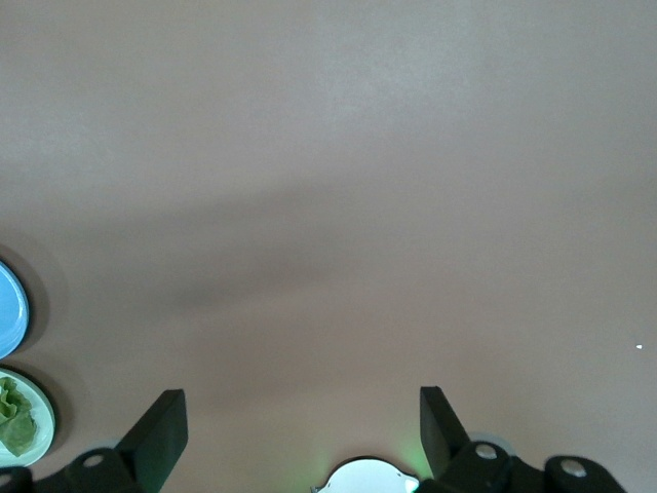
Q1. Guess how far the point at (571, 337) is from the lens. [mm]
A1. Approx. 626 millimetres.

Q2. how far between the point at (571, 337) and the point at (15, 98)
[mm]
A2. Approx. 872 millimetres.

Q3. In terms of depth, which comes first from the camera: the point at (575, 292) or the point at (453, 101)?
A3. The point at (453, 101).

